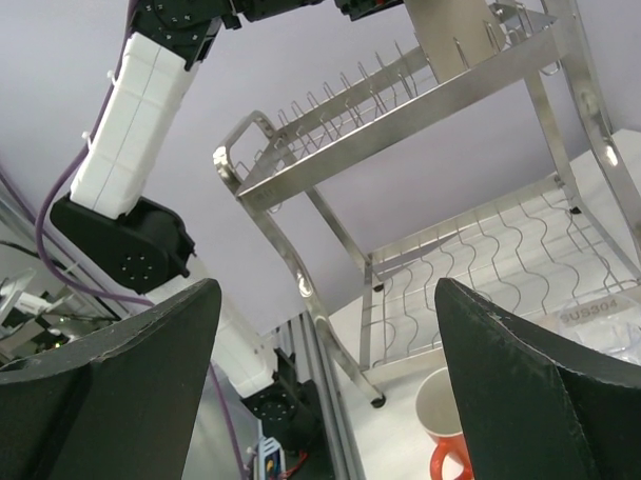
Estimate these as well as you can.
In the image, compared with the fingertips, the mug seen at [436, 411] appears lower.
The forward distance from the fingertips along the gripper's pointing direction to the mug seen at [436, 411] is 6 cm.
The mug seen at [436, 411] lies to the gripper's right.
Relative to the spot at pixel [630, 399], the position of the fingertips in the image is higher.
